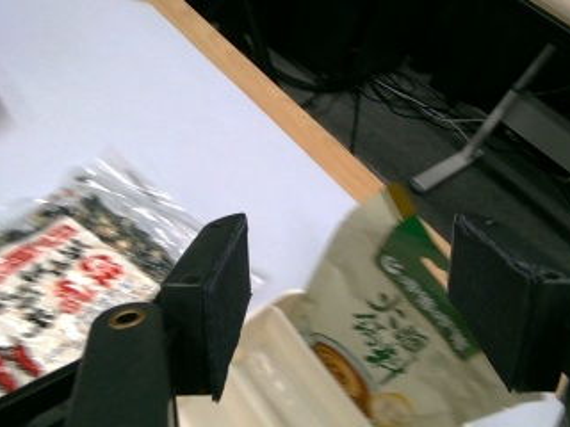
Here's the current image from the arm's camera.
Can you tell how far pixel column 360, row 116 is from the camera?
a. 0.581 m b. 0.998 m c. 1.717 m
Answer: c
What margin of depth does pixel column 355, row 45 have over pixel column 50, row 335?
a. 3.808 m b. 0.790 m c. 1.334 m d. 2.254 m
Answer: c
What depth would a depth sensor at the camera report for the beige-green pouch at pixel column 374, row 338?
a. 0.504 m b. 0.242 m c. 0.116 m d. 0.056 m
Answer: b
between pixel column 390, row 57 and pixel column 168, row 299 which is further from camera
a. pixel column 390, row 57 b. pixel column 168, row 299
Answer: a
